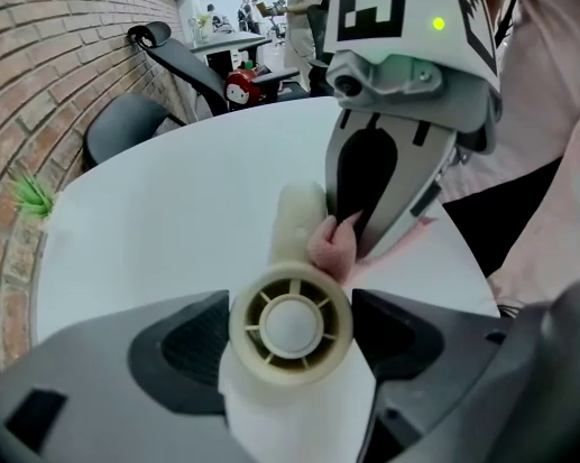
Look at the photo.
distance from camera to the surface at x=421, y=212 (millimeters):
90
the surface at x=235, y=259–the surface at x=218, y=193 distance (millimeters):
78
the surface at x=206, y=95 distance from lens (millimeters):
624
